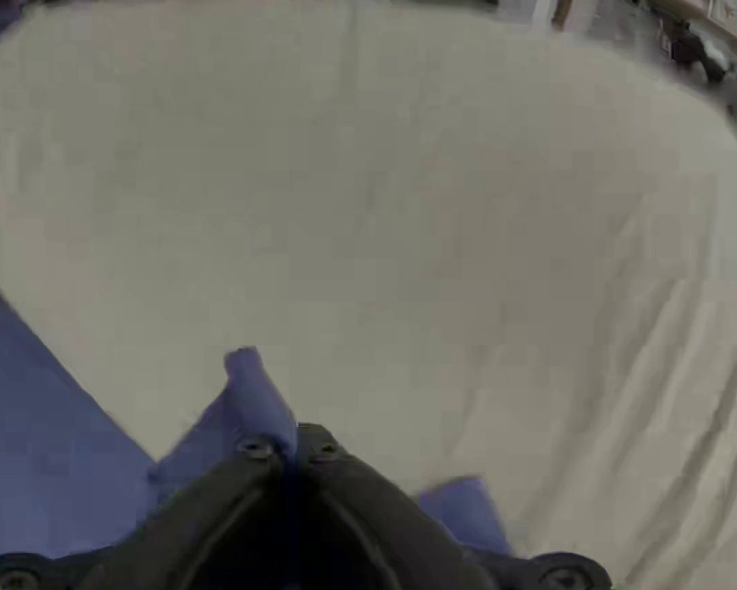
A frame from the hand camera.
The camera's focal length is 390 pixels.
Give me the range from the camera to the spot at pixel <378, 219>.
32.3 centimeters
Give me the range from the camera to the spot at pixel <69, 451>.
16.4 centimeters
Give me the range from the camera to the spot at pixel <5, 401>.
16.4 centimeters
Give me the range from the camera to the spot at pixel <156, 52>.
44.7 centimeters
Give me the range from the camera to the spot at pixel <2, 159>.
31.0 centimeters
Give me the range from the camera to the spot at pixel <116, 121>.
35.8 centimeters
